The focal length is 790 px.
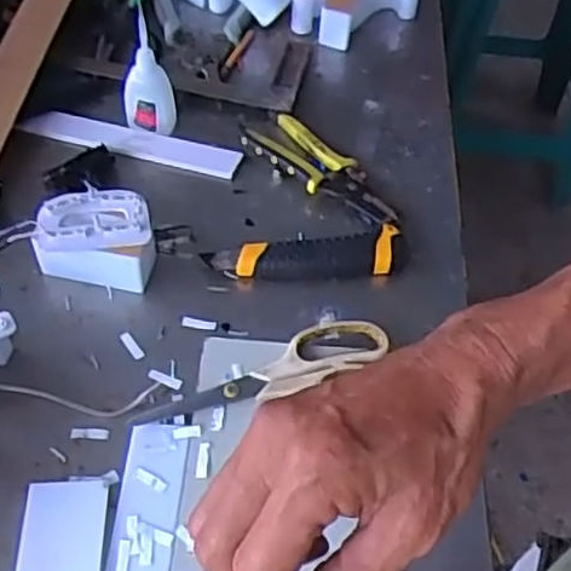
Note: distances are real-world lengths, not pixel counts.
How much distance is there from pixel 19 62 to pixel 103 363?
315 mm

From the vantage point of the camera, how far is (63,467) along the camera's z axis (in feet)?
1.702

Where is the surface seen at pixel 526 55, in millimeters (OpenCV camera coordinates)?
(577, -550, 1899)

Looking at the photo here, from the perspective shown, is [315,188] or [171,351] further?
[315,188]

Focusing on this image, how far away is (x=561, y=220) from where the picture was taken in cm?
169.1

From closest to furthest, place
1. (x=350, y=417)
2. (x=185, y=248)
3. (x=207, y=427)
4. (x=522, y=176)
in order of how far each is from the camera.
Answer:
(x=350, y=417)
(x=207, y=427)
(x=185, y=248)
(x=522, y=176)

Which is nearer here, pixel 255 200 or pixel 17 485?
pixel 17 485

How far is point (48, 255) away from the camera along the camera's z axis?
0.588 m

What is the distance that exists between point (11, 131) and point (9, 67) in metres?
0.056

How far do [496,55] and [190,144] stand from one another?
1.368 metres

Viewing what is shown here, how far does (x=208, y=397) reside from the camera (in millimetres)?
546

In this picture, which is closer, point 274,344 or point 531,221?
point 274,344

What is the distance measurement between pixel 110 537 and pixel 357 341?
220 millimetres

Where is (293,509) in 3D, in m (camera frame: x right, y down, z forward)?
(0.003, 0.074, 0.258)

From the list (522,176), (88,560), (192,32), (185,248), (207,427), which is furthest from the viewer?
(522,176)

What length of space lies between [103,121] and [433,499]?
54.5 cm

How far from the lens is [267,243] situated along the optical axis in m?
0.634

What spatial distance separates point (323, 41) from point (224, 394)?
1.409ft

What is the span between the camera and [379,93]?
0.778 metres

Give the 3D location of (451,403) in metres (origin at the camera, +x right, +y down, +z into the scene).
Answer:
(0.060, 0.043, 0.283)

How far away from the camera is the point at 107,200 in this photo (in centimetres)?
60.7

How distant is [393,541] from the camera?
0.895 feet

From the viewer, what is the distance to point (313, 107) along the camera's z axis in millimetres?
746
